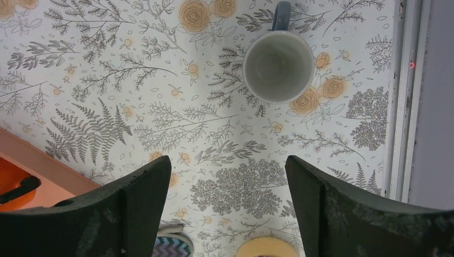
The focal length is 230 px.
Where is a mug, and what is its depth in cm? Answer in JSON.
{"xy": [279, 61], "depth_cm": 29.9}
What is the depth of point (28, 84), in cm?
33.5
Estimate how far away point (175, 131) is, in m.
0.343
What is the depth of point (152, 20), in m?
0.299
